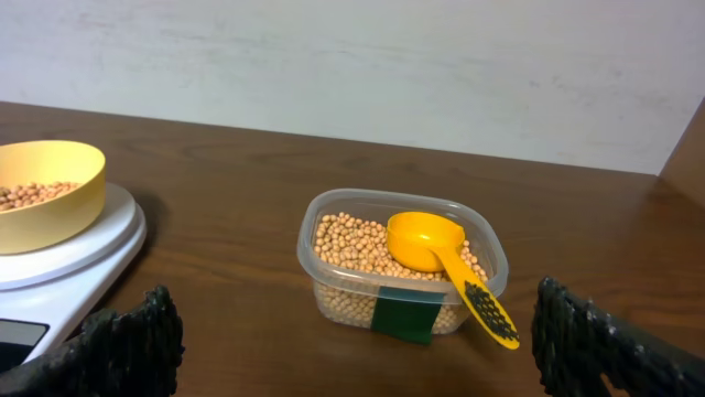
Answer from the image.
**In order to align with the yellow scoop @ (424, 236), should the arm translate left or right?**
right

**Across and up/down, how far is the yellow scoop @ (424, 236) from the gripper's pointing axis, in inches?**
right by 2.6 in and down by 3.6 in

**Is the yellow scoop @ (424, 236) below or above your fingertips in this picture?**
above

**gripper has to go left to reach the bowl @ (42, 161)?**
yep

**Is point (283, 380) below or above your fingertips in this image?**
below

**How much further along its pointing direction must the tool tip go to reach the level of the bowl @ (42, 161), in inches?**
9.1 in

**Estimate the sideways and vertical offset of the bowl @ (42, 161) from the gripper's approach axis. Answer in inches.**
left by 11.0 in and down by 1.3 in

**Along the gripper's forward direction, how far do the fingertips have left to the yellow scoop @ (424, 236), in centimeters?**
20.0 cm

